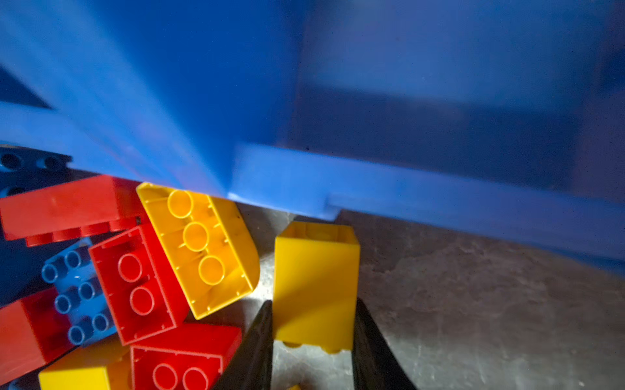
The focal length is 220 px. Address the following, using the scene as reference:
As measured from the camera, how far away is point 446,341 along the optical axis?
0.108m

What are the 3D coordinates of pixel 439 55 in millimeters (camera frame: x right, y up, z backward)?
(59, 57, -98)

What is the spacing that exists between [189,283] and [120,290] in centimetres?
4.0

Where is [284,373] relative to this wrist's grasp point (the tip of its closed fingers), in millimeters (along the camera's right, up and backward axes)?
(-14, -43, -25)

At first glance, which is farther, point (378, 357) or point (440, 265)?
point (440, 265)

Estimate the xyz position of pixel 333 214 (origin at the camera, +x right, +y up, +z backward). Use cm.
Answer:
(0.7, -0.6, -5.9)

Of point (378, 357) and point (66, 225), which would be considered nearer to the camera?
point (378, 357)

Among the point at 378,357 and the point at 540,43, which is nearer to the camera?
the point at 378,357

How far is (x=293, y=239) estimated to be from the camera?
8.3 cm

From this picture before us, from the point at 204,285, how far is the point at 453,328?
4.78 inches

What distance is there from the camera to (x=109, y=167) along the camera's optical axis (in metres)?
0.066

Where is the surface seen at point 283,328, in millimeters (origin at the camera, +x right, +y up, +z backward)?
(-10, -50, -86)

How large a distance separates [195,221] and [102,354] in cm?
8.0

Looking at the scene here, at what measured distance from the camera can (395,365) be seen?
62 mm

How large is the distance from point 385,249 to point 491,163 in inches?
2.34

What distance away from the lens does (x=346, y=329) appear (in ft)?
0.273

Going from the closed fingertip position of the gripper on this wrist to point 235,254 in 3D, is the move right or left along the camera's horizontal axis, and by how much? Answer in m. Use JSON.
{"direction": "left", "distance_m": 0.032}

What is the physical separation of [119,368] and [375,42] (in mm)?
189

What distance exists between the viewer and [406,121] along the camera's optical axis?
0.102m

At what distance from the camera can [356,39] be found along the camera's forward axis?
0.340ft

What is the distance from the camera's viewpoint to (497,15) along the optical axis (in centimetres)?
9.5

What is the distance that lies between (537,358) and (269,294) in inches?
5.17

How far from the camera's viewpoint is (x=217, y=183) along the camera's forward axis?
58 mm

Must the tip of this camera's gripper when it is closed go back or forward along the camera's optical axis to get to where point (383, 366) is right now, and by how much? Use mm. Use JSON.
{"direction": "back", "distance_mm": 34}

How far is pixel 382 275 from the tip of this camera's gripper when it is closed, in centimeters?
4.1
